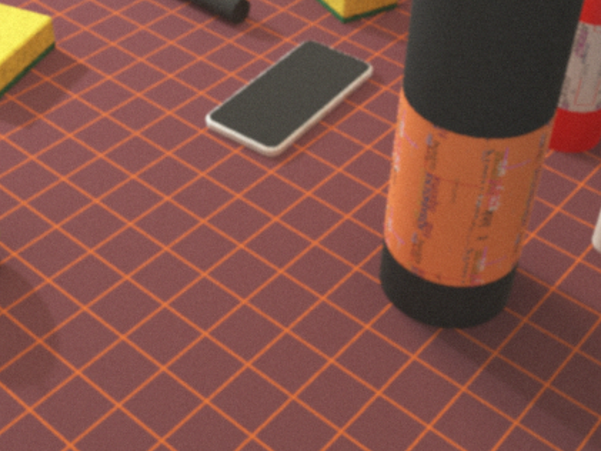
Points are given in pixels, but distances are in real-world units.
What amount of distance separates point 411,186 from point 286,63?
0.290m

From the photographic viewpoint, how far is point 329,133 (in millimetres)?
775

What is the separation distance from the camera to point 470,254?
587 millimetres

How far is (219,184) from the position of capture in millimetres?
726

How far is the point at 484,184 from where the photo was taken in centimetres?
54.8

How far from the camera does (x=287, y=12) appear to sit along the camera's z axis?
90.4 cm

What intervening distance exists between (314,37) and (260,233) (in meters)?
0.255

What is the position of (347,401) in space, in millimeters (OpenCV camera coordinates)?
(28, 104, 590)

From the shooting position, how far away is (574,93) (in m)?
0.728

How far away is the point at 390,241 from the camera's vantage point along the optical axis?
62.1 cm

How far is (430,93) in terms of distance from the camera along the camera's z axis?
524 millimetres

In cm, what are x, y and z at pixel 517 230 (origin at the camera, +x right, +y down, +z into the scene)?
(12.9, 0.3, 58.9)

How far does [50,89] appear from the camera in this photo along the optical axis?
805mm

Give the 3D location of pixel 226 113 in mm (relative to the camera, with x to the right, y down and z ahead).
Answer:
(-59, -89, 776)

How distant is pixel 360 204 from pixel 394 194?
0.119 metres

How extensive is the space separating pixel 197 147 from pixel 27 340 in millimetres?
213
